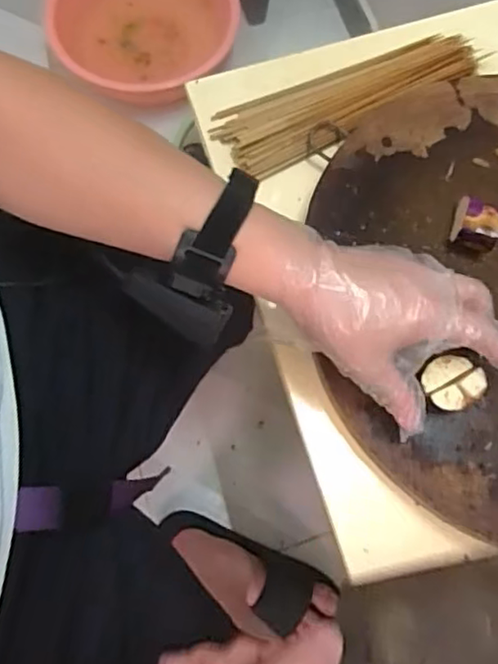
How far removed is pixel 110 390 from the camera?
19.40 inches

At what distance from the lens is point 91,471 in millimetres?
491

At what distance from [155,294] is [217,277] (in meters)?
0.052

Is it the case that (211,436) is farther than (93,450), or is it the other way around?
(211,436)

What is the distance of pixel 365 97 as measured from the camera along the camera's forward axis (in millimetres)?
524

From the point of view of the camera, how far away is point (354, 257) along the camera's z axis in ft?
1.280

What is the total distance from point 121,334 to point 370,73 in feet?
1.086

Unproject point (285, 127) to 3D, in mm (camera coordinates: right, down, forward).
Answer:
(34, -187, 526)

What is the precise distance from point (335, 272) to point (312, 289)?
0.020m

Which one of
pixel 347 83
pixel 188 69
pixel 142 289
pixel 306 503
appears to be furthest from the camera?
pixel 188 69

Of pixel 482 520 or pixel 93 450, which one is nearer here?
pixel 482 520

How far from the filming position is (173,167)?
1.167 ft

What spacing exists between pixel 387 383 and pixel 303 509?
23.76 inches

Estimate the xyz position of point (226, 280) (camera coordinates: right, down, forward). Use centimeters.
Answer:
(-1.3, -3.4, 38.4)

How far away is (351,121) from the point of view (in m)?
0.517

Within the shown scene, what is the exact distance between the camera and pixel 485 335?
394 millimetres

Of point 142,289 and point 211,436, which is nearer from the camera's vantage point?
point 142,289

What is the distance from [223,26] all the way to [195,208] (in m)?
0.871

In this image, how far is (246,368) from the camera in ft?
3.272

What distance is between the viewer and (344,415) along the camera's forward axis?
0.463 meters

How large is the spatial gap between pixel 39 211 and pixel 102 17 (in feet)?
2.903

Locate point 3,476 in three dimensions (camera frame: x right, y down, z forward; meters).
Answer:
(-0.156, 0.086, 0.426)

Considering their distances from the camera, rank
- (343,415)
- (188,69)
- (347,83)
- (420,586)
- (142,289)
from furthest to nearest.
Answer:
(188,69)
(347,83)
(343,415)
(142,289)
(420,586)
